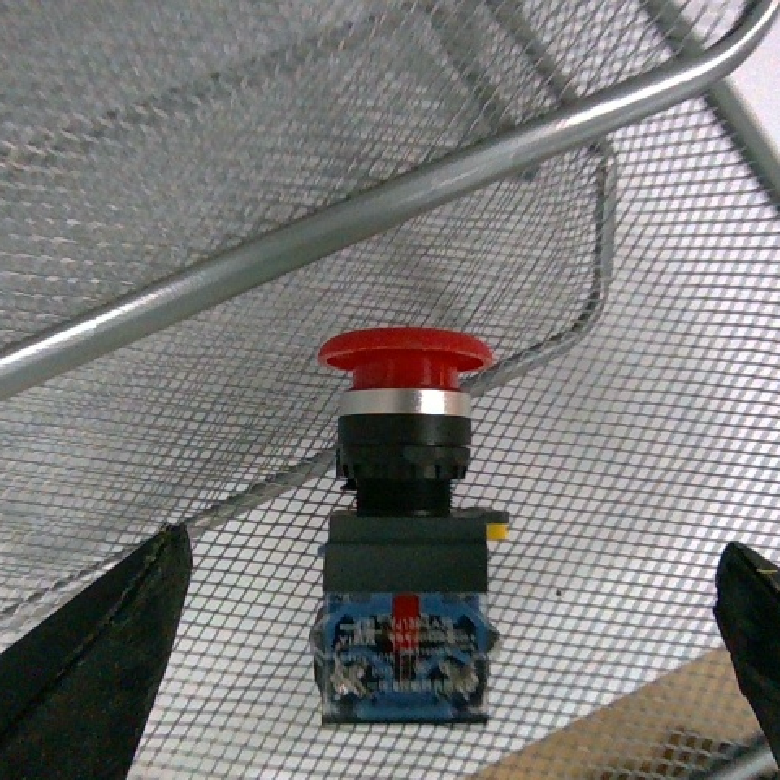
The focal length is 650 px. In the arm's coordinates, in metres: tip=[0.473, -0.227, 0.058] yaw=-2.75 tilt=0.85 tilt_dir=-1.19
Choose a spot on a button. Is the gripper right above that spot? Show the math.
Button: pixel (400, 551)
Spot straight below the gripper: (428, 550)
Error right in the image ≈ -0.006 m
Error up in the image ≈ -0.001 m
Image right, in the arm's axes = (cos(yaw), sin(yaw)) = (cos(-2.75), sin(-2.75)) = (-0.924, -0.382)
Image up, in the arm's axes = (-sin(yaw), cos(yaw)) = (0.382, -0.924)
Move = error right × image right + error up × image up = -0.006 × (-0.924, -0.382) + (-0.001) × (0.382, -0.924) = (0.005, 0.003) m
New position = tip + move = (0.473, -0.227) + (0.005, 0.003) = (0.478, -0.224) m
Length of the move = √(0.005² + 0.003²) = 0.006 m
Lined up (within 0.02 m)? 0.006 < 0.02, so yes
